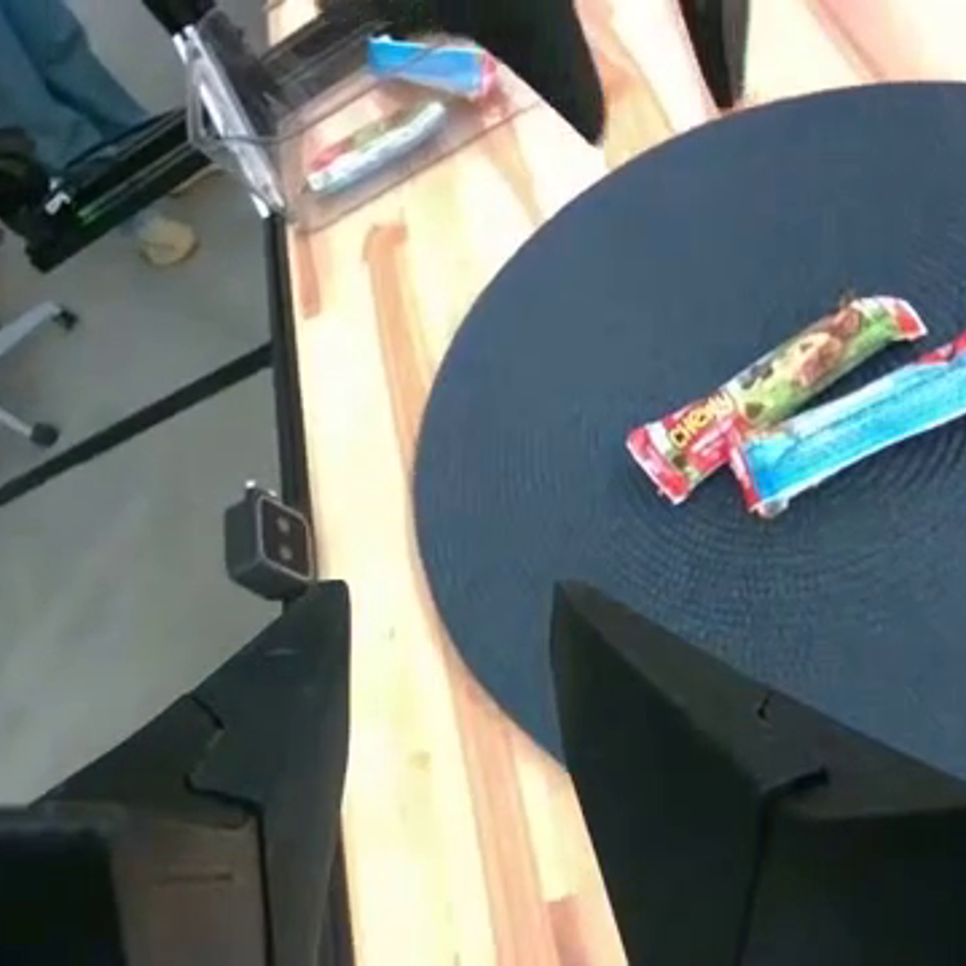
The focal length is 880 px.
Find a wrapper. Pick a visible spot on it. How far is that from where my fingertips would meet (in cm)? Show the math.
Where the fingertips would meet: at (469, 624), depth ≈ 10.9 cm
Wrapper: at (677, 446), depth ≈ 40.8 cm
Forward = object depth − fingertip depth = 40.8 − 10.9 = 29.9 cm
Right of the fingertips ≈ 12.6 cm
Down from the fingertips ≈ -3.2 cm
Distance = √(forward² + right² + down²) = √(29.9² + 12.6² + (-3.2)²) = 32.6 cm
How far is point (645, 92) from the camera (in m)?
0.54
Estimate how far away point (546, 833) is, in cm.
38.0
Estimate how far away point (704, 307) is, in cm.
44.9
